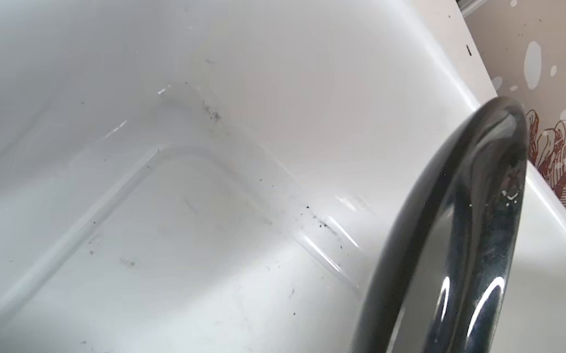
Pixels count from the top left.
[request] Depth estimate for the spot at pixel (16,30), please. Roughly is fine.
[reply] 0.13 m
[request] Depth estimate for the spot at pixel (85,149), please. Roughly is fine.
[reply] 0.22 m
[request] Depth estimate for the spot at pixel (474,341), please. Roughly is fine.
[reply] 0.16 m
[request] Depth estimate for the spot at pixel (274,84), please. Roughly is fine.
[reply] 0.24 m
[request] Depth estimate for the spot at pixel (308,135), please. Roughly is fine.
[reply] 0.26 m
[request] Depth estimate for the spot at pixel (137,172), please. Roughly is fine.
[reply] 0.24 m
